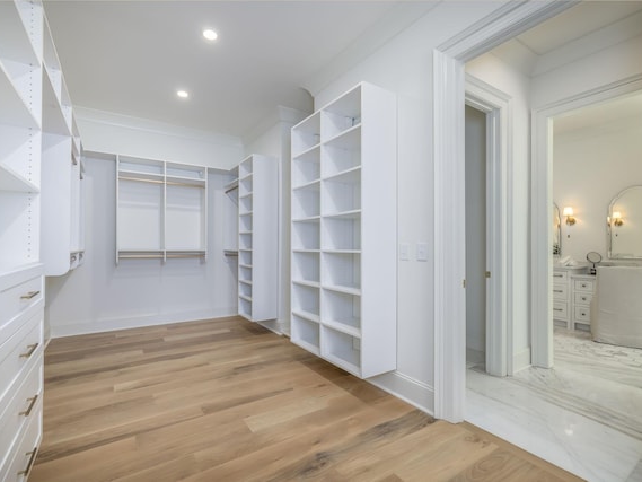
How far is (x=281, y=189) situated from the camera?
3.92 metres

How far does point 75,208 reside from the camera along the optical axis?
3014mm

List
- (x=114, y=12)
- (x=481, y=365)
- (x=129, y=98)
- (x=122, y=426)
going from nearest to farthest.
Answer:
1. (x=122, y=426)
2. (x=114, y=12)
3. (x=481, y=365)
4. (x=129, y=98)

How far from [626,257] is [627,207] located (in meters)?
0.67

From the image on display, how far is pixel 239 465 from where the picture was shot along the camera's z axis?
5.10 ft

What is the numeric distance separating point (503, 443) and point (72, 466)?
2.28 m

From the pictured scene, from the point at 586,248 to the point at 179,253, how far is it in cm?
592

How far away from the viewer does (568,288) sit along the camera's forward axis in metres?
4.35

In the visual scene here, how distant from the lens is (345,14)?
7.53ft

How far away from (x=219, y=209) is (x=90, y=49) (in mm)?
2501

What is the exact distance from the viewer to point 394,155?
2.30 m

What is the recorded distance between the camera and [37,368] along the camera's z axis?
58.9 inches

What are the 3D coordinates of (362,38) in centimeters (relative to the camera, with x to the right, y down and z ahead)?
(33, -163, 254)

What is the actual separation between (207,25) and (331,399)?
2958 millimetres

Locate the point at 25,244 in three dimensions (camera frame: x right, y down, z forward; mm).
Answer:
(-1464, 17, 1494)

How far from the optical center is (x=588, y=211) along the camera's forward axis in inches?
184

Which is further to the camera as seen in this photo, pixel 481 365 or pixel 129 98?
pixel 129 98

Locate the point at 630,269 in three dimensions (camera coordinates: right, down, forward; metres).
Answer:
(3.33, 0.31, 3.47)

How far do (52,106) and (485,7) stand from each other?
282cm

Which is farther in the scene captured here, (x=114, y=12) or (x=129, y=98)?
(x=129, y=98)

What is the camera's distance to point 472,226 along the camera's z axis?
324 centimetres

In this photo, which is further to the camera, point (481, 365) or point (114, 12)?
point (481, 365)

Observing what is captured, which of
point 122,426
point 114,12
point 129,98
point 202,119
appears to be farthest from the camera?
point 202,119
